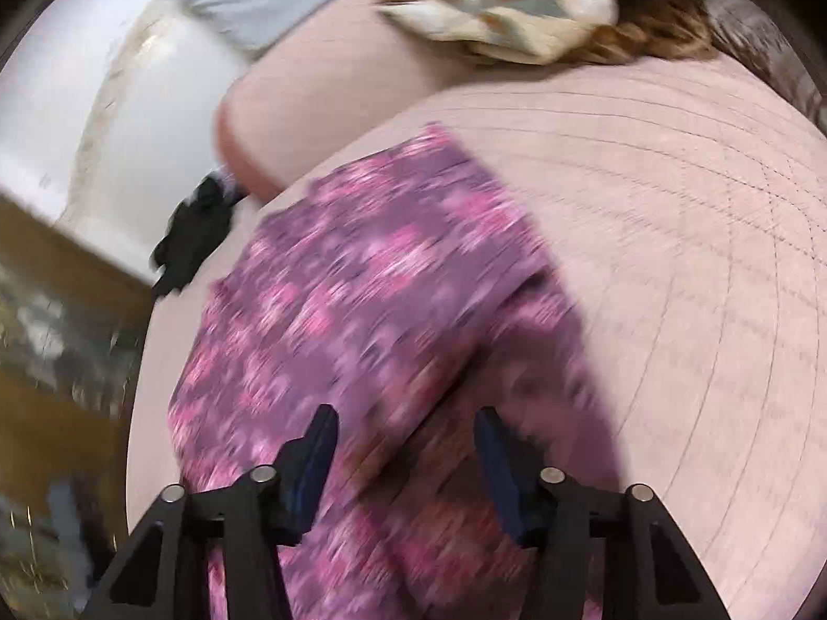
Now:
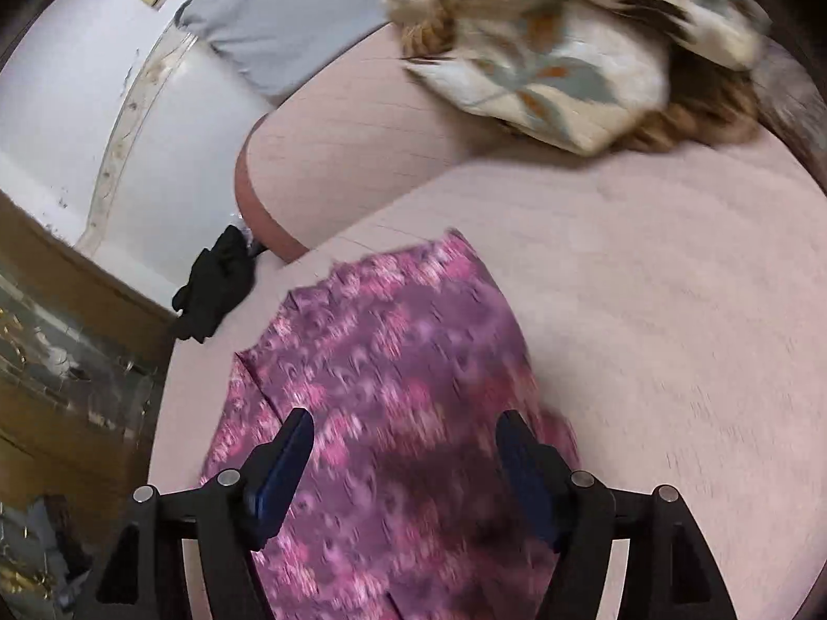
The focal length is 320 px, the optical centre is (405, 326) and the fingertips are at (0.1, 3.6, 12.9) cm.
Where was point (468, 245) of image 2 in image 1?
[446, 129]
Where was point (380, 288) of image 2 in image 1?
[355, 188]
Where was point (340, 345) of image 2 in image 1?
[314, 243]
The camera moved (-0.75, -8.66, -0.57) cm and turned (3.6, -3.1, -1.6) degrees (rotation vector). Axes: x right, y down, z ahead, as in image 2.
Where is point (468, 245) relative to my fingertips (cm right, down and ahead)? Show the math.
In image 1: (446, 129)
Lens distortion: too large to triangulate
Depth ≈ 27.5 cm
Right of the camera ≈ 5.7 cm
Down from the camera ≈ -7.3 cm
Offset = (right, down, depth) − fingertips = (5.7, -7.3, 27.5) − (0.1, 3.6, 12.9) = (5.6, -10.9, 14.6) cm
Between the fingers? no
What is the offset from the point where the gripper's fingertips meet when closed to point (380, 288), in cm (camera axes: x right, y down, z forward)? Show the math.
In image 1: (355, 188)
Lens distortion: too large to triangulate
Depth ≈ 31.6 cm
Right of the camera ≈ -2.5 cm
Down from the camera ≈ -3.9 cm
Offset = (right, down, depth) − fingertips = (-2.5, -3.9, 31.6) − (0.1, 3.6, 12.9) = (-2.6, -7.5, 18.7) cm
Between the fingers? no
